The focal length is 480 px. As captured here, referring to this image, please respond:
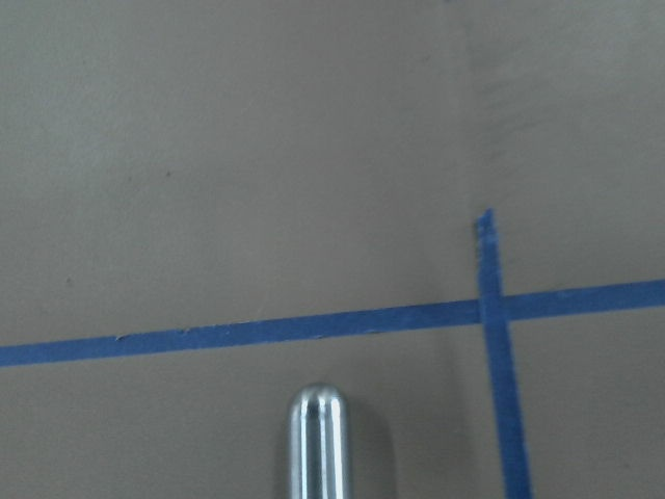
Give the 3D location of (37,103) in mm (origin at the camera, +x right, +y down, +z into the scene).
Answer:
(-165, -83, 269)

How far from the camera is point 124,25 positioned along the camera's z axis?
26.8 cm

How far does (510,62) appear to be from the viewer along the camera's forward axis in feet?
0.70

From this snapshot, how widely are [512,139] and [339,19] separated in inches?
4.12

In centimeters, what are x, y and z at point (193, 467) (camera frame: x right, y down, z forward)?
(-5.9, 9.0, 20.3)

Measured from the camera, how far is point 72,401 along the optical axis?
0.730 feet

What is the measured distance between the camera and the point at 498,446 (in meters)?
0.18

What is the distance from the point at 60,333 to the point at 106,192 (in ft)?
0.24

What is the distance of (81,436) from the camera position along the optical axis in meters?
0.22

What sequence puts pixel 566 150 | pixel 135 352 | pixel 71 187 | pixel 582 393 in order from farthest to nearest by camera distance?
pixel 71 187
pixel 135 352
pixel 566 150
pixel 582 393

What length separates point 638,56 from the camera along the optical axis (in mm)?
202

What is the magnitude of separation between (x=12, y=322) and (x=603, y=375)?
266mm

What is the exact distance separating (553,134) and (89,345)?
22.8 cm

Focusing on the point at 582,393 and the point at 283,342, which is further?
the point at 283,342

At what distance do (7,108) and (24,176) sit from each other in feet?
0.15

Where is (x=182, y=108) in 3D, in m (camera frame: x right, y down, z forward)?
(-0.077, -0.073, 0.247)

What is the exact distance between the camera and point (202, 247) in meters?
0.23

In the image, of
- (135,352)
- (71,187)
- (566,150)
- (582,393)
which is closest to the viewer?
(582,393)

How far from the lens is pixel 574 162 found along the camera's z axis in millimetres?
198

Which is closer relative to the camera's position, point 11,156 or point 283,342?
point 283,342

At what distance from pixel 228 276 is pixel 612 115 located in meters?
0.18

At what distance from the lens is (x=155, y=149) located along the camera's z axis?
245 mm
